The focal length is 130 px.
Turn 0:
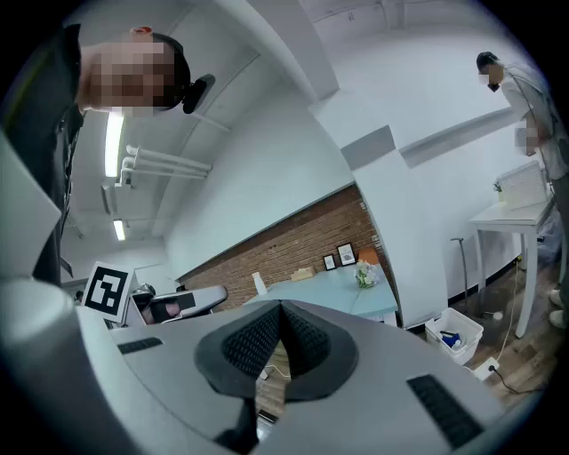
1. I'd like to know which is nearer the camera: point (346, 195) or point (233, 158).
point (346, 195)
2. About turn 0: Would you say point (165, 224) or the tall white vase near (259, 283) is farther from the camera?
point (165, 224)
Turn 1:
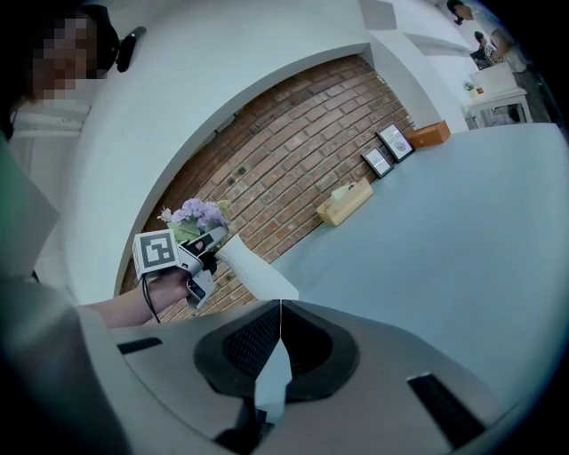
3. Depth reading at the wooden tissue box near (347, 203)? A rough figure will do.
approximately 0.5 metres
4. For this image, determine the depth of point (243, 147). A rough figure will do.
approximately 0.6 metres
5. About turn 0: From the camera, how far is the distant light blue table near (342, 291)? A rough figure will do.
approximately 0.7 metres
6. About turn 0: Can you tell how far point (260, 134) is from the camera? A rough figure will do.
approximately 1.5 metres
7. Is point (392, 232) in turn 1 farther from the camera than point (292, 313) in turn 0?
yes
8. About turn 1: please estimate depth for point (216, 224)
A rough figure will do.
approximately 0.3 metres
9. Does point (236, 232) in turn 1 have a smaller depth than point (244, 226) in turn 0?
yes
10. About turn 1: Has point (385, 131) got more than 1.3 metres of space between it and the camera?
no
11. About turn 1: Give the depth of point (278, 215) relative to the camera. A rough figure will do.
approximately 0.6 metres
